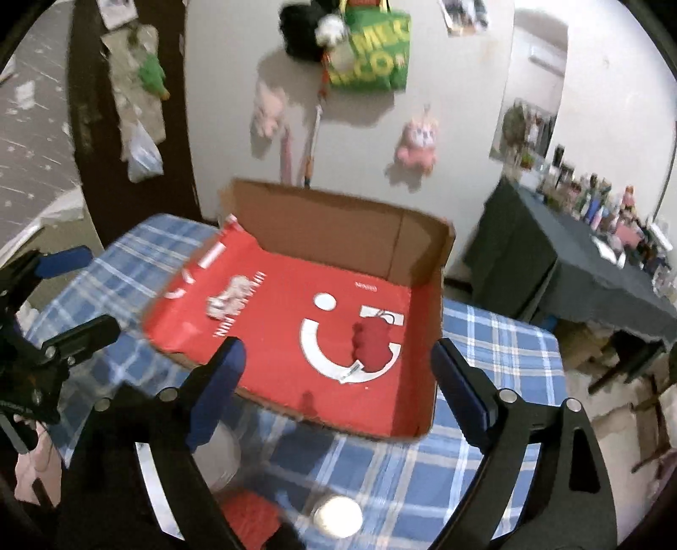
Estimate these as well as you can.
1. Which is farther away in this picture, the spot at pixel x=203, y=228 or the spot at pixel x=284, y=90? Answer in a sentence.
Between the spot at pixel x=284, y=90 and the spot at pixel x=203, y=228, the one that lies farther from the camera is the spot at pixel x=284, y=90.
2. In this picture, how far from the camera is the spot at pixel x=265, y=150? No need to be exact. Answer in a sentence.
From where the picture was taken, the spot at pixel x=265, y=150 is about 1316 millimetres away.
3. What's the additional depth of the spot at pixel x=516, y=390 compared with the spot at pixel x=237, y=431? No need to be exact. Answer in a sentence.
The depth of the spot at pixel x=516, y=390 exceeds that of the spot at pixel x=237, y=431 by 46 millimetres.
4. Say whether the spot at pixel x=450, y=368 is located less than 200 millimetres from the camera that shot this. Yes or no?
Yes
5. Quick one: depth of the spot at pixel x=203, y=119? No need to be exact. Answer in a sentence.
Measured from the camera, the spot at pixel x=203, y=119 is 1273 millimetres away.
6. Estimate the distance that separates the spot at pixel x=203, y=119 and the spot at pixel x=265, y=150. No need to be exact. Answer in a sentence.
The vector from the spot at pixel x=203, y=119 to the spot at pixel x=265, y=150 has a length of 501 millimetres.
